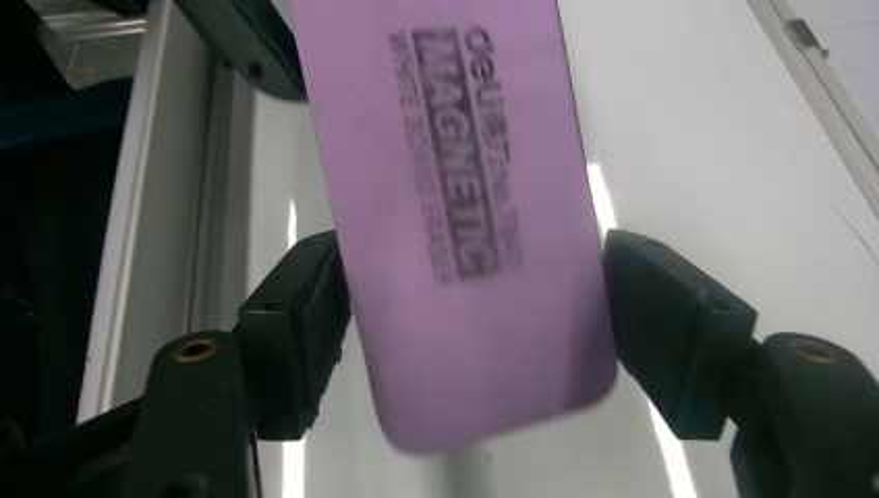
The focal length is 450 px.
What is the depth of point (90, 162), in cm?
23.1
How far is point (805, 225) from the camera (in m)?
0.183
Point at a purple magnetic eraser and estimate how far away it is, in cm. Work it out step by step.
Position in the image: (438, 79)
Edge pixels: (338, 230), (587, 185)
Size in the image = sqrt((587 - 338)^2 + (230 - 185)^2) = 253 px
True size: about 4.4 cm
Depth = focal length * true size / size in the image = 450 * 4.4 / 253 = 7.8 cm
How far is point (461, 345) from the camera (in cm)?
7.7
